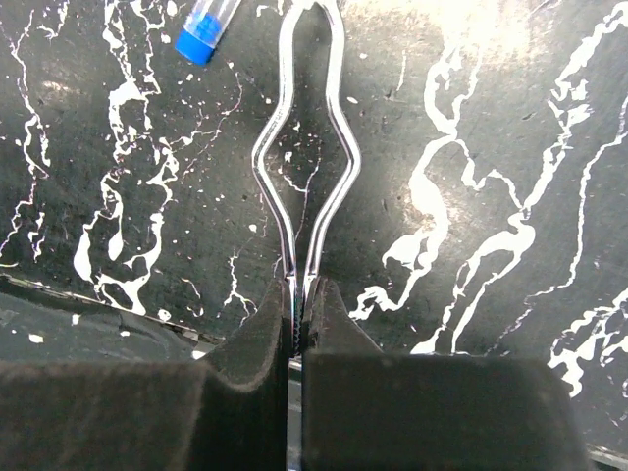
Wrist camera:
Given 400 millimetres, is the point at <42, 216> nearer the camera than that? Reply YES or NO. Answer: YES
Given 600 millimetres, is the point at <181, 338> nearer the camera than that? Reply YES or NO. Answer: YES
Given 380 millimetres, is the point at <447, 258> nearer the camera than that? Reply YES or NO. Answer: YES
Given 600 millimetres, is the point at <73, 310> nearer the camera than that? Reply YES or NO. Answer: YES
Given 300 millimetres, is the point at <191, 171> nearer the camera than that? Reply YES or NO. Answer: YES
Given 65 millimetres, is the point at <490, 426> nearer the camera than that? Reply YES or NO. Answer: YES
